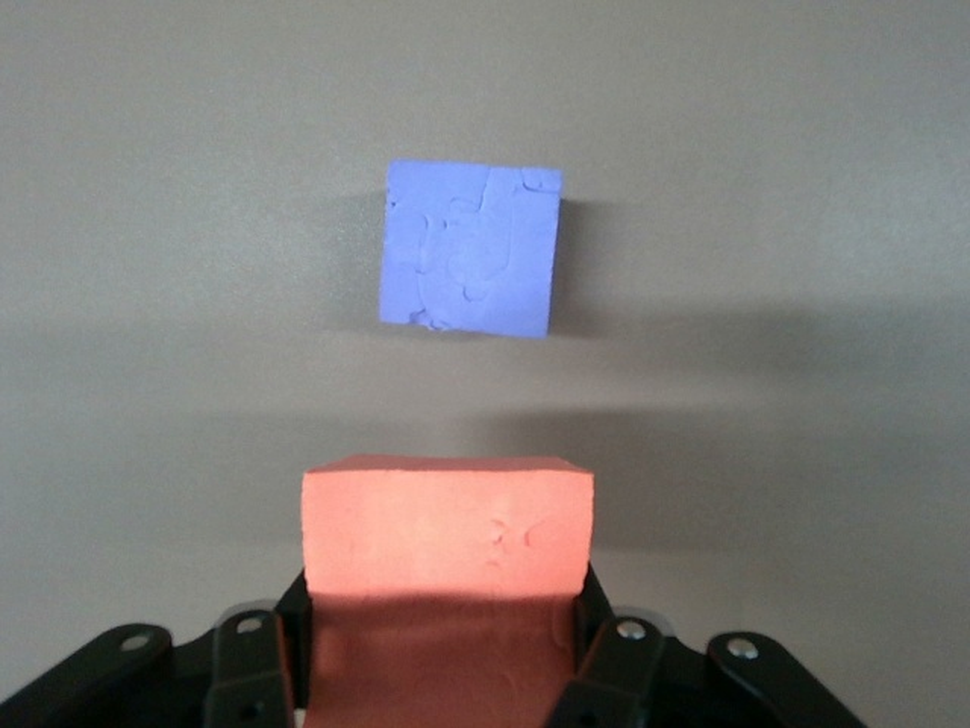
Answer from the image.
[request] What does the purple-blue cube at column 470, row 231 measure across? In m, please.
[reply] 0.060 m
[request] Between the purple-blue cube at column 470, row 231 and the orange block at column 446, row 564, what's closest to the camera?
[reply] The orange block
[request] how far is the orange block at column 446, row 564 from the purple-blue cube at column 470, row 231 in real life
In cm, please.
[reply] 11.9 cm
